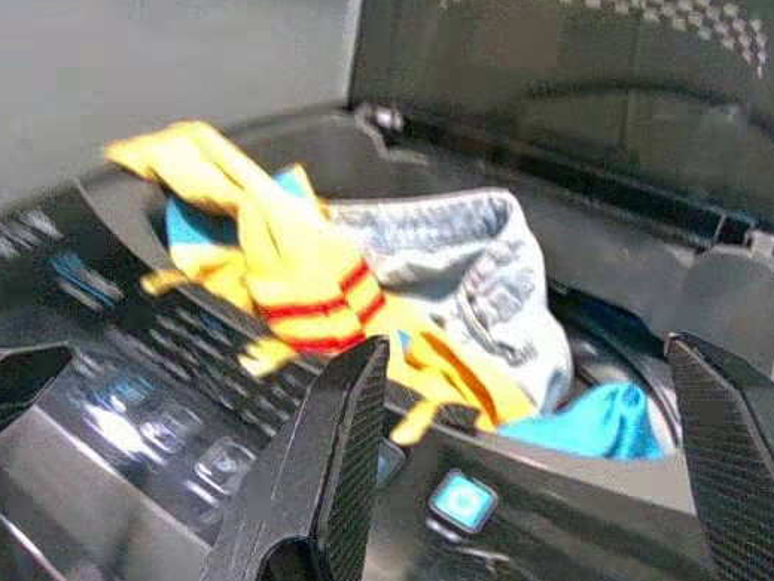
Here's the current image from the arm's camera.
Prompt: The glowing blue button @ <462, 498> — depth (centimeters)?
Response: Maybe 19.2 cm.

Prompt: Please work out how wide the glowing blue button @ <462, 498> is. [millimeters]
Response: Looks like 19 mm.

